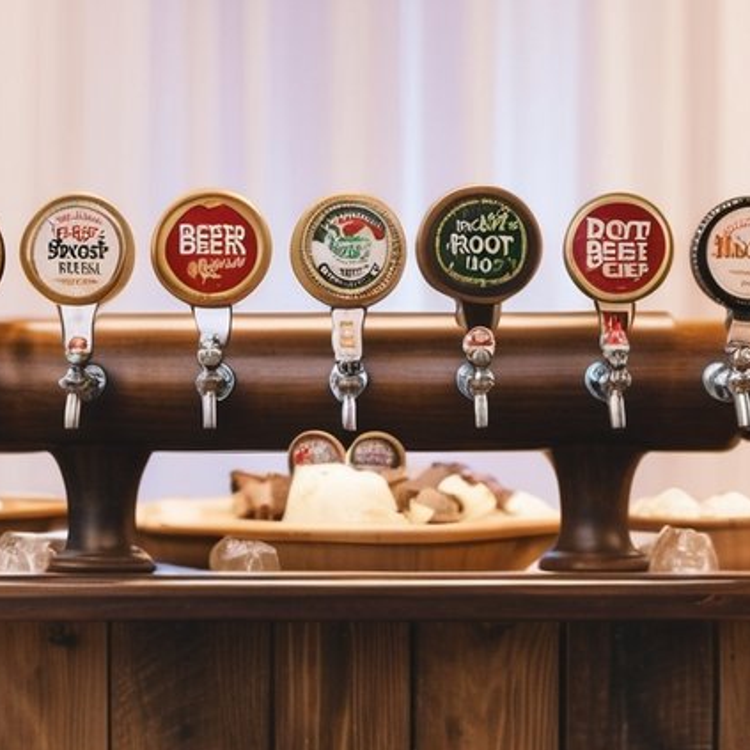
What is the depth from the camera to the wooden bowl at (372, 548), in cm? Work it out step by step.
Edges: (137, 537), (547, 548)
True size parallel to the image plane ≈ 36.1 cm
Apparent size = √((547 - 137)² + (548 - 537)²) = 410 px
Focal length ≈ 2290 px
Depth = focal length × true size / apparent size = 2290 × 36.1 / 410 = 201.6 cm
